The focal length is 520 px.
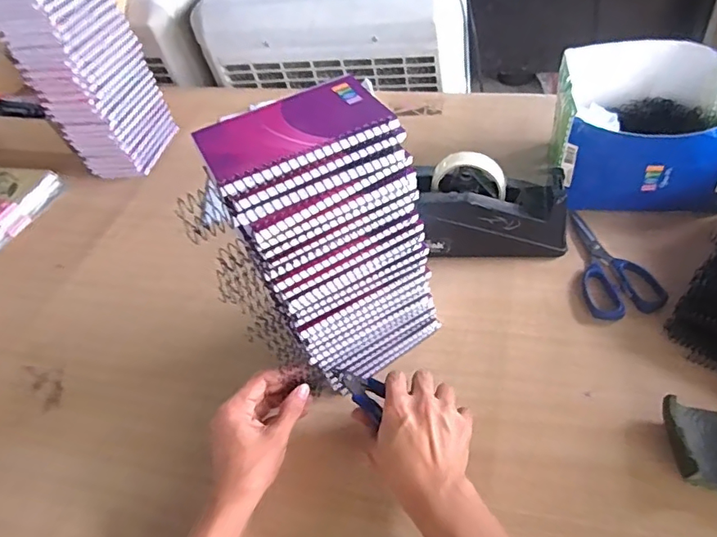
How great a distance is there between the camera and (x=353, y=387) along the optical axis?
1.592ft

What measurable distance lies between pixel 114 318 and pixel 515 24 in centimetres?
229.8

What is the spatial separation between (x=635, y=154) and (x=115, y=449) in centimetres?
64.3

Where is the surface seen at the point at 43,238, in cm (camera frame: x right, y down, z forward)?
(-45.2, -4.3, 85.5)

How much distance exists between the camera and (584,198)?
0.640 metres

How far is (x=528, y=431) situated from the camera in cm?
47.3

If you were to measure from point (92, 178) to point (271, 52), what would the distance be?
39.2 centimetres

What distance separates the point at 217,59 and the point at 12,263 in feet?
1.717

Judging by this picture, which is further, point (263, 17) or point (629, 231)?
point (263, 17)

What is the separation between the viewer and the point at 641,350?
0.506 meters

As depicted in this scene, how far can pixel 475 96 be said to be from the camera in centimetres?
92.7

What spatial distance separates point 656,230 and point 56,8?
0.823 m

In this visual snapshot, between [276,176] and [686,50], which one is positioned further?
[686,50]

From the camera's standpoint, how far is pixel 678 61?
0.663m

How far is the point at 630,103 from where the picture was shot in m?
0.716

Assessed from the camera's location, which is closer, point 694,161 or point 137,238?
point 694,161

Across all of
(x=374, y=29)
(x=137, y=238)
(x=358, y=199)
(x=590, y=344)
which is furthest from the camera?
(x=374, y=29)

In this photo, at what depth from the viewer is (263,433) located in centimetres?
46.9

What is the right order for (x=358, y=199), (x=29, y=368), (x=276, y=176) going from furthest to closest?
(x=29, y=368), (x=358, y=199), (x=276, y=176)

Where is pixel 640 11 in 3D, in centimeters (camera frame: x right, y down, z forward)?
(128.4, -117.1, 219.9)

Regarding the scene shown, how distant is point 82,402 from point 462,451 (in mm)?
439

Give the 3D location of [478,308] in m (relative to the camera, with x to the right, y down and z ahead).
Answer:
(0.143, 0.047, 0.590)

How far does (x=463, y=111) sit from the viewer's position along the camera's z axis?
35.10 inches
